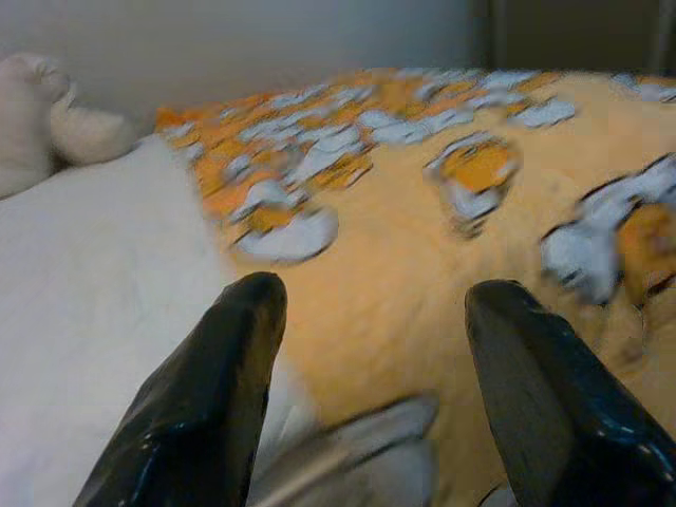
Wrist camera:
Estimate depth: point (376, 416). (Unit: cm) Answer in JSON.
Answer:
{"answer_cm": 40.9}
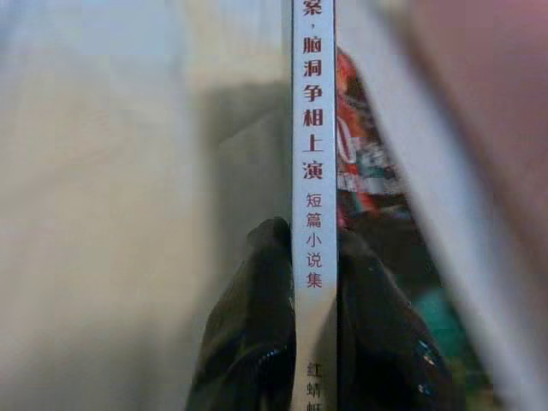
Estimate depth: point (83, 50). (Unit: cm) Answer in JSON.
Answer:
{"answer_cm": 17.0}
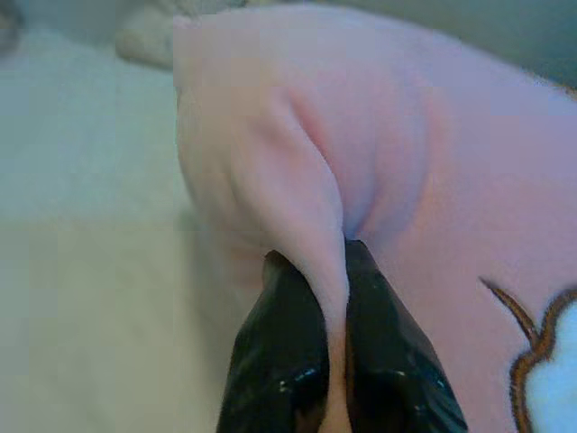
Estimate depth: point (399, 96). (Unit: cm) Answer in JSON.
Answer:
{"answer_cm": 10.3}
